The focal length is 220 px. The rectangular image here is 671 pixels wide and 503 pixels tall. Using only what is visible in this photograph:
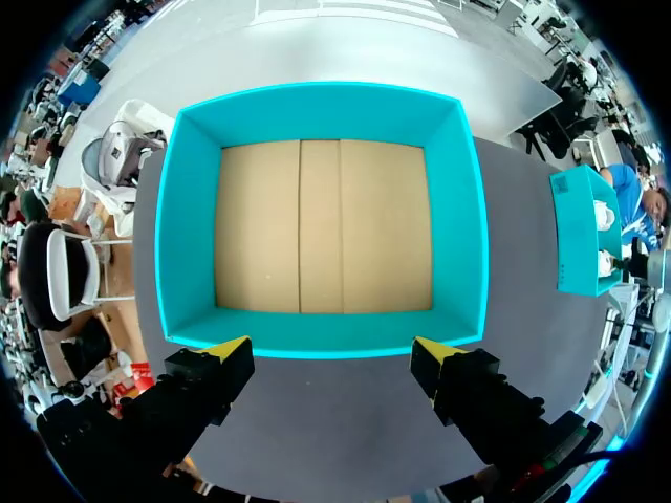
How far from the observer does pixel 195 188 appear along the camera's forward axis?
268mm

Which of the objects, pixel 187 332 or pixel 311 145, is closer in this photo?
pixel 187 332

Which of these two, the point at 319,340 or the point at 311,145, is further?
the point at 311,145

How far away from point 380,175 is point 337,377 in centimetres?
34.2

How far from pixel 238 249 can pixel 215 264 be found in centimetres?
5.0

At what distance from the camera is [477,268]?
0.694ft

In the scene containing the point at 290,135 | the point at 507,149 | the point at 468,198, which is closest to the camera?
the point at 468,198

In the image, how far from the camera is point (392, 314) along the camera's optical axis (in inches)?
12.54

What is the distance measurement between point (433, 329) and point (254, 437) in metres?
0.432

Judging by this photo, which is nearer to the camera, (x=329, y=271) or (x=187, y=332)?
(x=187, y=332)

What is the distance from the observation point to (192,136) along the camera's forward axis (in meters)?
0.235

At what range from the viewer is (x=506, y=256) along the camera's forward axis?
1.119 feet

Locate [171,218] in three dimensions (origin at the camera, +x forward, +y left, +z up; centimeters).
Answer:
(21.8, 20.0, 4.7)

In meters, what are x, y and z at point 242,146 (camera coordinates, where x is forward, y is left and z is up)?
(0.329, 0.158, 0.192)

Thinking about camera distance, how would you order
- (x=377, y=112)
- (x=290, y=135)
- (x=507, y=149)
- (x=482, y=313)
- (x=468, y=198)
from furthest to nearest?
1. (x=507, y=149)
2. (x=290, y=135)
3. (x=377, y=112)
4. (x=468, y=198)
5. (x=482, y=313)

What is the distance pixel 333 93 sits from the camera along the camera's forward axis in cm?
21.3

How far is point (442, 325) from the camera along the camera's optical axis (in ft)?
0.820

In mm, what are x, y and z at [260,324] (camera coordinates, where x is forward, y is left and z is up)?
(274, 97, -90)

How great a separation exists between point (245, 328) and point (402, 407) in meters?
0.325

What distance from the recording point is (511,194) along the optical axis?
13.42 inches

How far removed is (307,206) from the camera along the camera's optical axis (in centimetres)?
33.1

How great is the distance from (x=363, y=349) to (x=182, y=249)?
25.4cm

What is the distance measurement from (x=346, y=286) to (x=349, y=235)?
0.077m
